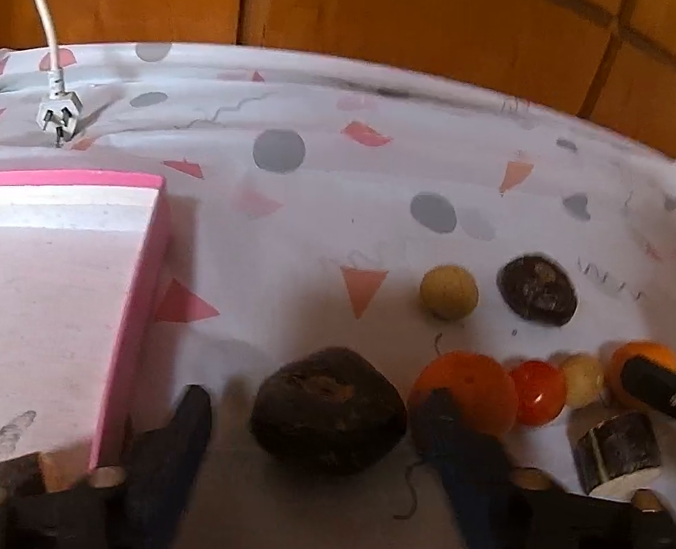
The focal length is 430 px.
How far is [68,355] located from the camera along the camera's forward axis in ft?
0.425

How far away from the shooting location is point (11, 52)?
0.258 metres

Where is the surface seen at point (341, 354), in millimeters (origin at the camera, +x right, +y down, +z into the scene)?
(1, 26, 138)

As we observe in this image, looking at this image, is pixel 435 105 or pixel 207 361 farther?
pixel 435 105

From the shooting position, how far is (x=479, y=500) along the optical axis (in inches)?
2.87

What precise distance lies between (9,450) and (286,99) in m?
0.288

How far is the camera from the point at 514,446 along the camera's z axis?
149 millimetres

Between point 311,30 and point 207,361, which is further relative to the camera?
point 311,30

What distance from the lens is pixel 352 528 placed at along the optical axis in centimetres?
11.5

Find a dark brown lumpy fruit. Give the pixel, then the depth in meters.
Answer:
(326, 430), 0.115 meters

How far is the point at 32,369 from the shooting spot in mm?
121

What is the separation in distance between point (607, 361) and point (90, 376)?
0.802 ft

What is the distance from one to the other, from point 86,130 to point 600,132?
20.35 inches

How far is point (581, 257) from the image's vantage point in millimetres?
261

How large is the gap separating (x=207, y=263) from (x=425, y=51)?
309 millimetres

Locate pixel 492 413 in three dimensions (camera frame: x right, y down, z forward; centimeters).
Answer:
(5.1, 4.5, 12.8)

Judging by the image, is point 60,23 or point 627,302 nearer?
point 627,302

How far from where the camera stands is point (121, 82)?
0.975 ft
